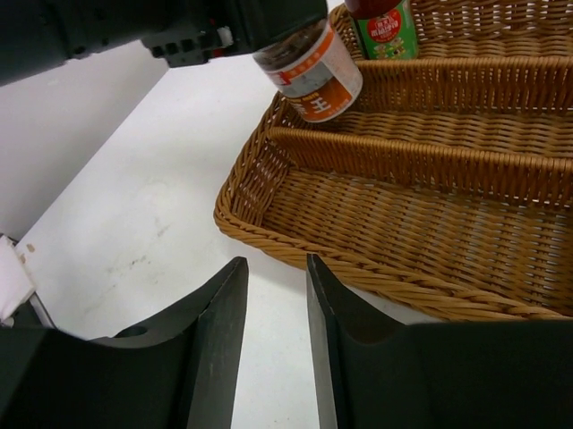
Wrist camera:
- pixel 383,273 camera distance: 214 millimetres
- sensor-to-orange label seen at 309,63 distance: 246 millimetres
- pixel 422,157 depth (from camera): 252 millimetres
